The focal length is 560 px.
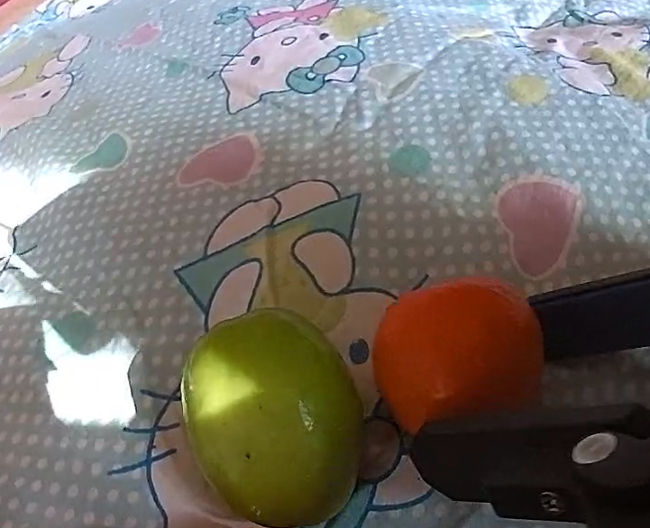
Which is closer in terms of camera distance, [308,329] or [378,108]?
[308,329]

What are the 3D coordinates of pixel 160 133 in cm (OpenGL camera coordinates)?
(-7.0, 6.1, -23.7)

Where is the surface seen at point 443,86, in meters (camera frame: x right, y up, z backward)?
(0.049, 0.076, -0.223)

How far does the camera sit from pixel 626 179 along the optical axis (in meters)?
0.173

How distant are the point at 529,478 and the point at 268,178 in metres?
0.146

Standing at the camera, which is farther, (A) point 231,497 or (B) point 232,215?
(B) point 232,215

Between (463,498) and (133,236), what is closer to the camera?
(463,498)

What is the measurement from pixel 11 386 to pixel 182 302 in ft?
0.209

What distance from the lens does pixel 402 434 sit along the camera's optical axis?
0.434 feet

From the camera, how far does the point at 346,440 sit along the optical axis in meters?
0.117

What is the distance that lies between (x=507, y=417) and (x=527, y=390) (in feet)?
0.066

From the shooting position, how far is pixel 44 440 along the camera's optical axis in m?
0.143

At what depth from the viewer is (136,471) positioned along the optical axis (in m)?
0.134

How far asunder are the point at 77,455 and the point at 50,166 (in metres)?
0.156

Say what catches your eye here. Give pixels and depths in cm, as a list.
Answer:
- blue Hello Kitty sheet (388, 71): 23.8 cm
- green apple (270, 419): 11.3 cm

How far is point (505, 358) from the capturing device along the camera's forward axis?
11.1cm

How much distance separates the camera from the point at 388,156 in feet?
0.650

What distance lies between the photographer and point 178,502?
128mm
